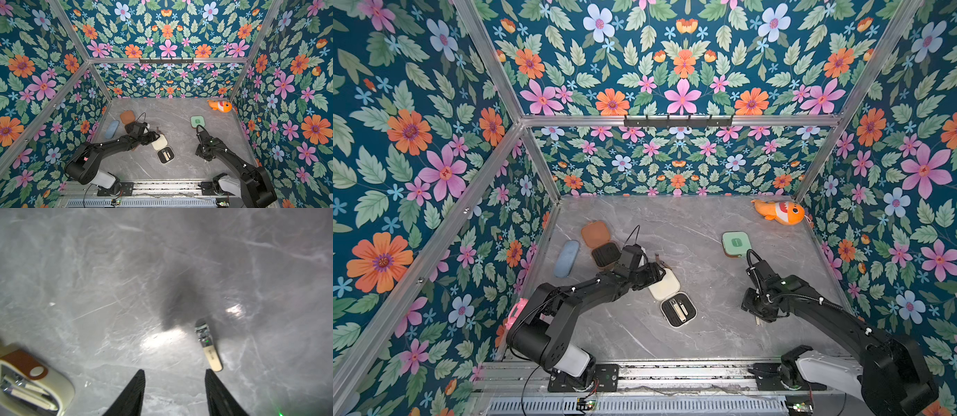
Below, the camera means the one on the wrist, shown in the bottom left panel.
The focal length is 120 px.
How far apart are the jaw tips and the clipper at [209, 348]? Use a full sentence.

From the fingertips, the distance to the clipper at [209, 348] comes to 5.0 cm.

